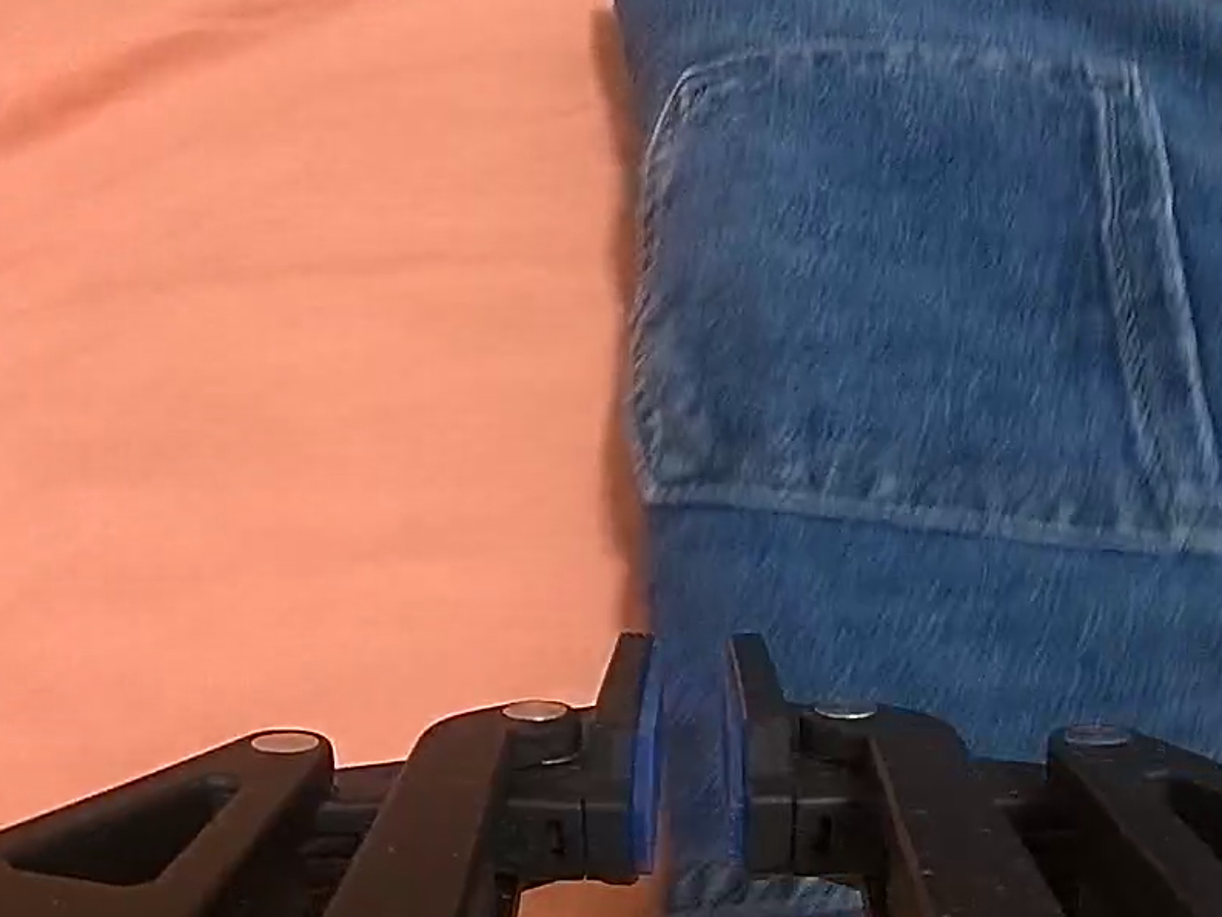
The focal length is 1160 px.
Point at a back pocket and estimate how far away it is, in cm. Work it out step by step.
Pixel: (1007, 319)
Opposite edges: (641, 276), (1188, 307)
Span in the image = √((1188 - 641)² + (307 - 276)²) = 548 px
Actual span ≈ 11.7 cm
Depth = focal length · actual span / span in the image = 1160 · 11.7 / 548 = 24.8 cm
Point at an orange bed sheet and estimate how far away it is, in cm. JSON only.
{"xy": [40, 325], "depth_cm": 23.6}
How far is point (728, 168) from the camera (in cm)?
24.0
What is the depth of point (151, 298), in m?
0.24
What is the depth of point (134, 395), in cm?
22.9
